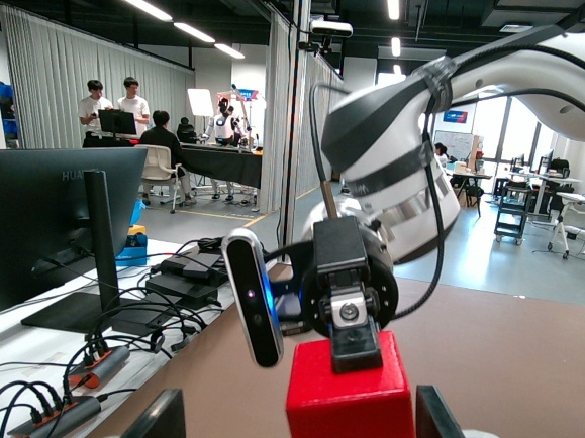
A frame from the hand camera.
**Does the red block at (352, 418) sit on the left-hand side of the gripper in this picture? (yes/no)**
No

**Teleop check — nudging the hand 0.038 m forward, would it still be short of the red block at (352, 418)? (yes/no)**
No

